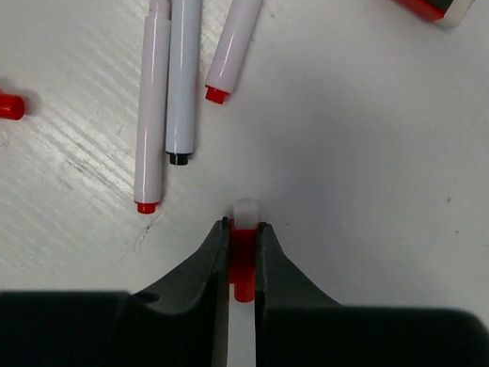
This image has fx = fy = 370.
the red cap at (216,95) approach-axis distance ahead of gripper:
2.9 cm.
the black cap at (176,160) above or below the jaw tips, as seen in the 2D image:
Above.
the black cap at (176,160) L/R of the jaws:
Left.
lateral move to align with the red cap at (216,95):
Left by 1.1 cm.
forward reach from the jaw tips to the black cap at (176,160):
1.4 cm.
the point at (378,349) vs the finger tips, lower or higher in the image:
Lower.
